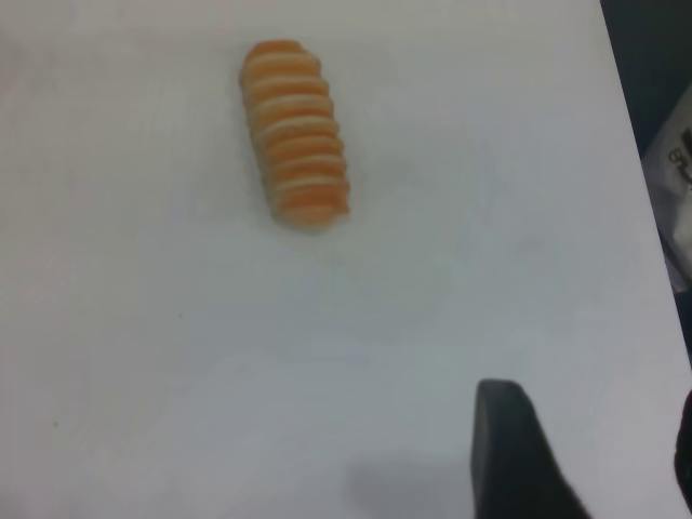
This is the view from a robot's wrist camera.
- Can you measure the surface at column 313, row 174 to the surface at column 30, row 212 in mm? Just the number.
= 203
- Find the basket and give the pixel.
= not in frame
- What distance is there between the surface at column 222, row 31 and the surface at column 567, row 151 in mm? Just the number.
= 289
